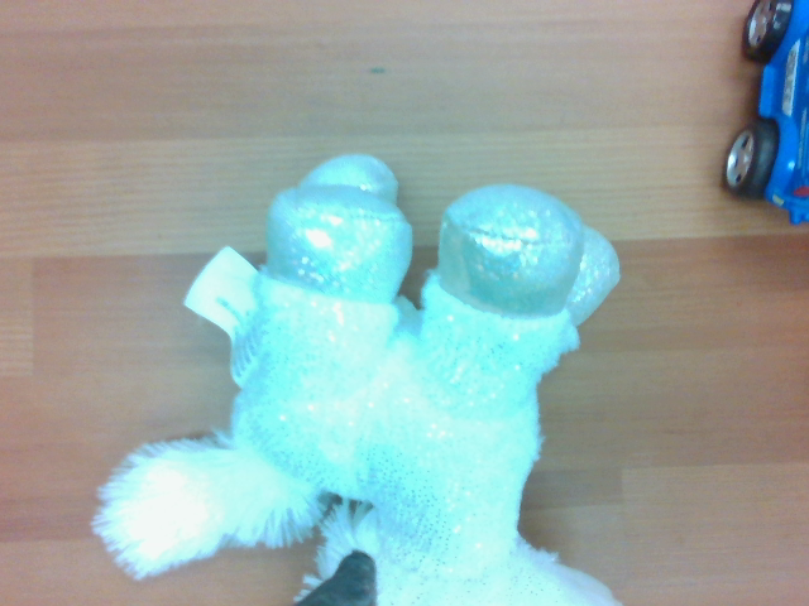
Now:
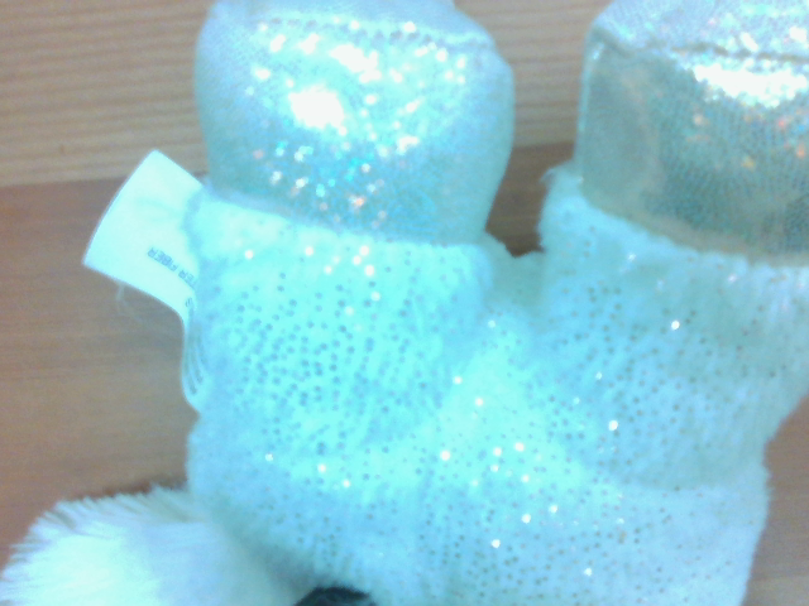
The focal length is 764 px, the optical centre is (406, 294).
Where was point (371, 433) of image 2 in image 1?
[336, 391]
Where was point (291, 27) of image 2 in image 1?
[313, 210]
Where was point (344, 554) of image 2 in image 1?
[317, 455]
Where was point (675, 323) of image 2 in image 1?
[473, 342]
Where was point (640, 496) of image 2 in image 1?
[459, 424]
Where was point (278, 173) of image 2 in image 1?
[303, 270]
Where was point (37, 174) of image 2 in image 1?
[143, 249]
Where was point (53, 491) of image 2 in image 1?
[138, 438]
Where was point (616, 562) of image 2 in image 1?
[448, 455]
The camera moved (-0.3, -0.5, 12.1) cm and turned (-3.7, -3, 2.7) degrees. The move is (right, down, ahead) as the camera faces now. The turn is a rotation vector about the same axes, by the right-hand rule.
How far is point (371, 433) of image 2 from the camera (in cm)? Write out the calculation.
Match in image 1: (336, 391)
Lens distortion: small
Corrected for the turn = (336, 391) rotated by (3.7, 3, -2.7) degrees = (380, 343)
Disparity in y = 343 - 433 = -90 px
Pixels from centre = 343 - 294 = 49 px
Depth = (focal length * move down - pixels from centre * move ahead) / disparity = (764 * (-0.5) - 49 * 12.1) / (-90) = (-382 - 592.9) / (-90) = -974.9 / (-90) = 10.8 cm
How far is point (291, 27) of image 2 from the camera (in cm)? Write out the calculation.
Match in image 1: (313, 210)
Lens distortion: small
Corrected for the turn = (313, 210) rotated by (3.7, 3, -2.7) degrees = (348, 164)
Disparity in y = 164 - 27 = 137 px
Pixels from centre = 164 - 294 = -130 px
Depth = (focal length * move down - pixels from centre * move ahead) / disparity = (764 * (-0.5) - (-130) * 12.1) / 137 = (-382 - (-1573)) / 137 = 1191 / 137 = 8.7 cm
